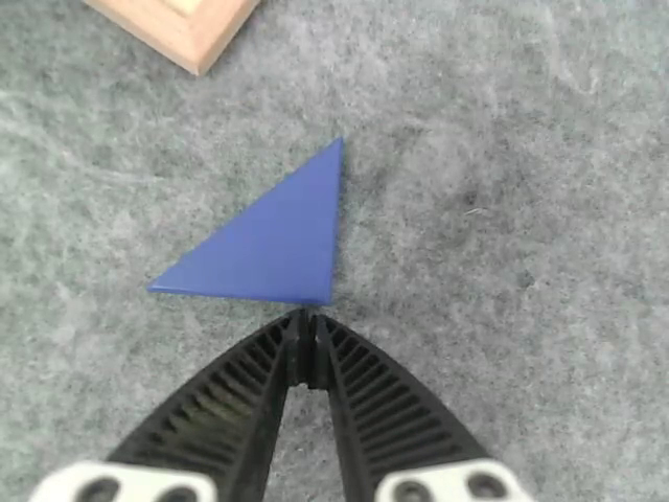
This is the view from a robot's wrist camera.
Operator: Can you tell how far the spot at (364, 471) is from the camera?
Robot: 3.0 inches.
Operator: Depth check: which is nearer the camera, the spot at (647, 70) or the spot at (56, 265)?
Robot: The spot at (56, 265).
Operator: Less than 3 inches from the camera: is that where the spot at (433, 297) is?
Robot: Nope.
